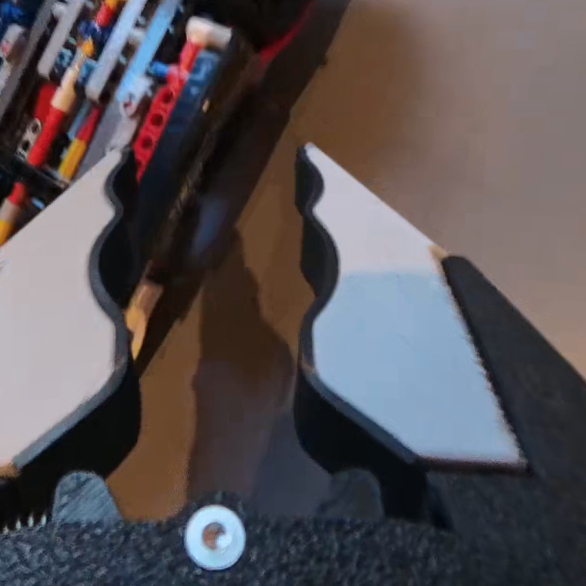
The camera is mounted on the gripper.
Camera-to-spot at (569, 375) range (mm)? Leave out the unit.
83
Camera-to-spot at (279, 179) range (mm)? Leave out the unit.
215
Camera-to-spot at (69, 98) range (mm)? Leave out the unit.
179
